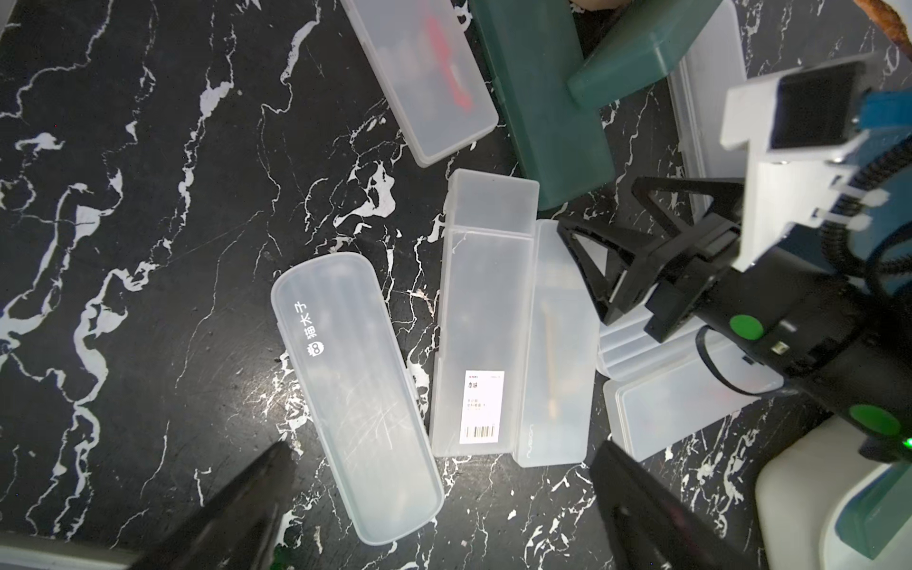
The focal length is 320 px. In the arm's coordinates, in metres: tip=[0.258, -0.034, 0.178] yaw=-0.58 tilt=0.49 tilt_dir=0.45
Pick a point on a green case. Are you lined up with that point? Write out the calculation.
Green case: at (530, 40)
Going straight down, the gripper lands at: (391, 336)
Gap right in the picture ≈ 0.105 m
Gap up in the picture ≈ 0.210 m
Picture right, in the arm's axes = (cos(yaw), sin(yaw)) = (cos(-0.58), sin(-0.58)) = (0.836, -0.548)
Picture up, in the arm's axes = (-sin(yaw), cos(yaw)) = (0.548, 0.836)
Move = gap right · picture right + gap up · picture up = 0.105 · (0.836, -0.548) + 0.210 · (0.548, 0.836) = (0.203, 0.118) m
New position = tip + move = (0.258, -0.034) + (0.203, 0.118) = (0.461, 0.084) m
Length of the move = √(0.203² + 0.118²) = 0.235 m
Lined up (within 0.02 m)? 0.235 ≥ 0.02, so no
